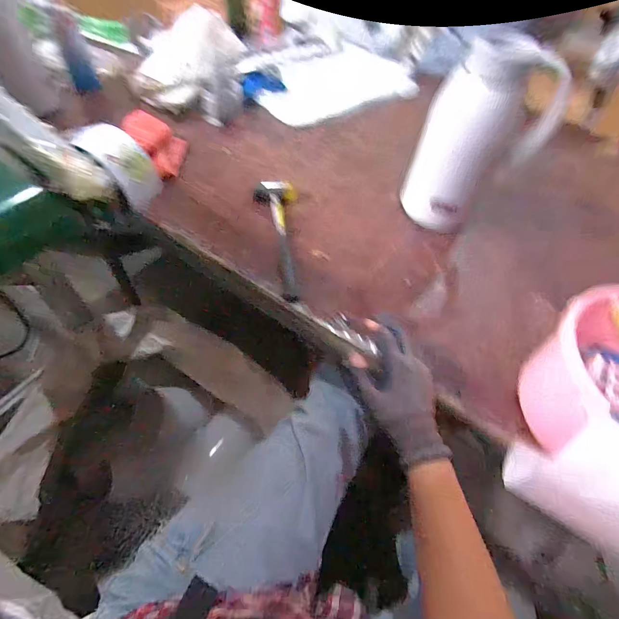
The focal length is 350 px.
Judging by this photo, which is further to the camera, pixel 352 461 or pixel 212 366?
pixel 212 366

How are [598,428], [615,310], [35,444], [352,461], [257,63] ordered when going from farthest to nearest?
[257,63] → [35,444] → [352,461] → [615,310] → [598,428]

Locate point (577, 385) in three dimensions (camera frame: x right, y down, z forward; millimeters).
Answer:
(278, 79, 367)

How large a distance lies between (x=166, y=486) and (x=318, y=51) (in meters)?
1.315

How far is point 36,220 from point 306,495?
46.3 centimetres

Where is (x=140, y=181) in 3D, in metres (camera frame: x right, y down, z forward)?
(-0.198, -0.150, 0.415)

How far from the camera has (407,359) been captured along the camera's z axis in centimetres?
41.0

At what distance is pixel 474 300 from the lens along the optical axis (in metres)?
0.576

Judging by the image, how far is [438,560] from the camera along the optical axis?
1.108ft

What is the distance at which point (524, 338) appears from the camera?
524 millimetres

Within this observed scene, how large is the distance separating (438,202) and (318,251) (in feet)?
0.788

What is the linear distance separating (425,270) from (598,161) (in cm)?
71.1

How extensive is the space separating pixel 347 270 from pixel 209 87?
54.9cm

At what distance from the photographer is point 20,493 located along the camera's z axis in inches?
25.59

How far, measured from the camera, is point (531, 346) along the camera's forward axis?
0.516 meters

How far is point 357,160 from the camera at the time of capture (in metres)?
0.811

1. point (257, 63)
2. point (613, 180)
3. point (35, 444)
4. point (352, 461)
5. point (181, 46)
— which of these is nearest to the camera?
point (352, 461)

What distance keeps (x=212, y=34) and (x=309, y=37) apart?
1.413ft

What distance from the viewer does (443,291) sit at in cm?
60.0

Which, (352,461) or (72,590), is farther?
(72,590)

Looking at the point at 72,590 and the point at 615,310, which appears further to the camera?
the point at 72,590

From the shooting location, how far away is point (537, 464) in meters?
0.390

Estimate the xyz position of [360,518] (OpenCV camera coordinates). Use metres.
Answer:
(0.114, 0.465, 0.789)
